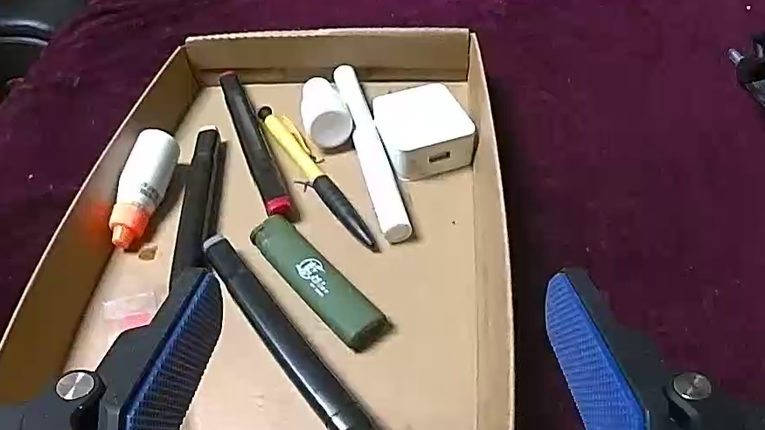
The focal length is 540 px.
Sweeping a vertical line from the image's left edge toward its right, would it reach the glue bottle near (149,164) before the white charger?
Yes.
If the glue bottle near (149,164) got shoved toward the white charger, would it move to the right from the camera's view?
Yes.
